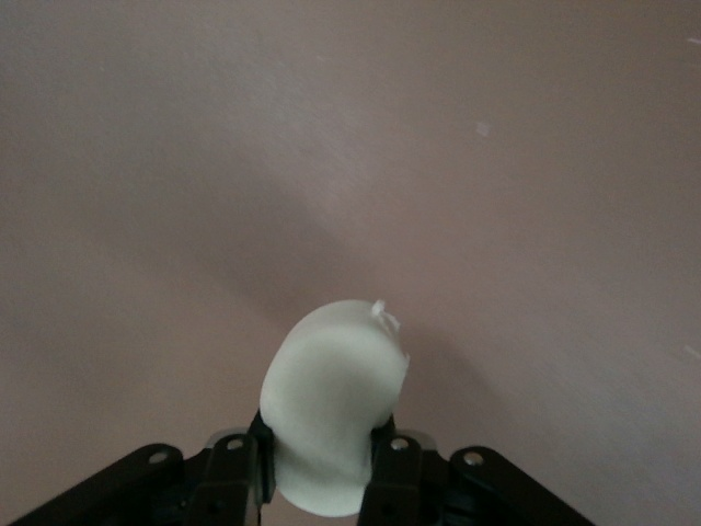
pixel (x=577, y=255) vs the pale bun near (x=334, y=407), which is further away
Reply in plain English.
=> Comparing how far pixel (x=577, y=255) and the pale bun near (x=334, y=407) are from the camera, the farther is pixel (x=577, y=255).
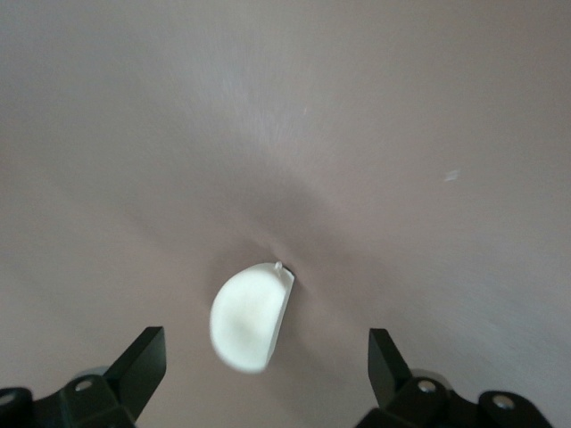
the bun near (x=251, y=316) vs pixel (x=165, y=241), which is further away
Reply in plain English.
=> Comparing how far the bun near (x=251, y=316) and pixel (x=165, y=241) are from the camera, the farther is pixel (x=165, y=241).
